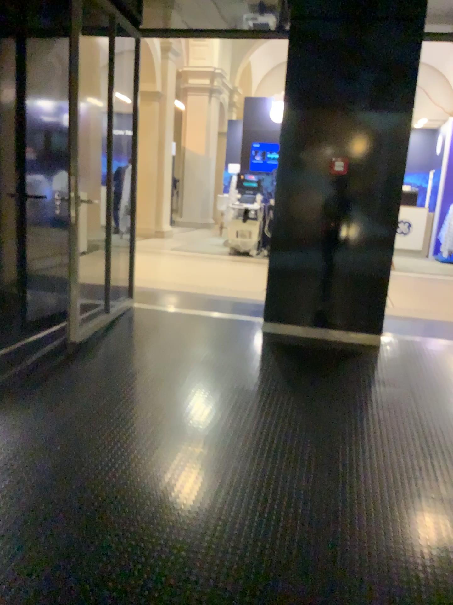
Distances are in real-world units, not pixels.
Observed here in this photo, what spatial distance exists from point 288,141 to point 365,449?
8.53ft

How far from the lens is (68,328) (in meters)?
3.84

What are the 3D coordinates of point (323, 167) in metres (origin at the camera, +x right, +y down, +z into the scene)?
(0.80, -1.05, 4.17)

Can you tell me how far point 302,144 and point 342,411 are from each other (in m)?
2.23

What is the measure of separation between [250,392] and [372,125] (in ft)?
7.72

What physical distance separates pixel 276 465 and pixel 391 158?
270 centimetres

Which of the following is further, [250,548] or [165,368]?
[165,368]

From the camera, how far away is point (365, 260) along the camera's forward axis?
4.23 m

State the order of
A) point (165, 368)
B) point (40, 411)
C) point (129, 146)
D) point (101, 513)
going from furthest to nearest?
point (129, 146) > point (165, 368) > point (40, 411) > point (101, 513)

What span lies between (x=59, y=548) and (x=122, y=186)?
3519mm

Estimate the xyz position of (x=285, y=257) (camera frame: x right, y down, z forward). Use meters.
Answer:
(0.51, -0.32, 4.32)

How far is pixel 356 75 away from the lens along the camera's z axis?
3961 mm

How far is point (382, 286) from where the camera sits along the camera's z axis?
432 cm

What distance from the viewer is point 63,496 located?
7.29ft

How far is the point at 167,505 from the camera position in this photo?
7.17ft

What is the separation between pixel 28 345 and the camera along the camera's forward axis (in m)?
3.64

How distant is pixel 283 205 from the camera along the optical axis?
14.1ft

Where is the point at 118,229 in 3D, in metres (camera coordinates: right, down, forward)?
(-1.02, -0.63, 4.80)

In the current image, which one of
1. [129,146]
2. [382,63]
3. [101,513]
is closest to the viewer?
[101,513]

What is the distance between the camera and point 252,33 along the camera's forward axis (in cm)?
441

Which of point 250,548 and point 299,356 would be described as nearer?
point 250,548

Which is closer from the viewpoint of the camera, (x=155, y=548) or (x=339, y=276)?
(x=155, y=548)

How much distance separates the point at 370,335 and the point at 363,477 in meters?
2.06
